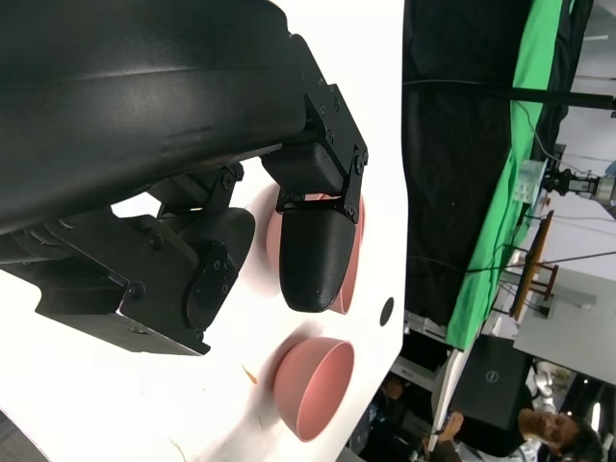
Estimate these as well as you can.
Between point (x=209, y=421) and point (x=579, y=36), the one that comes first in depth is point (x=209, y=421).
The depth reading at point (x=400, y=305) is 80 centimeters.
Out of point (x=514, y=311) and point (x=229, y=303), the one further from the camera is point (x=514, y=311).
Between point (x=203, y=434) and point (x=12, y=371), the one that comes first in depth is point (x=12, y=371).
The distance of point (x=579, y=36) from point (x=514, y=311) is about 81 centimeters.
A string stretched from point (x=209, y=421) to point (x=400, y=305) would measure 52 centimeters.
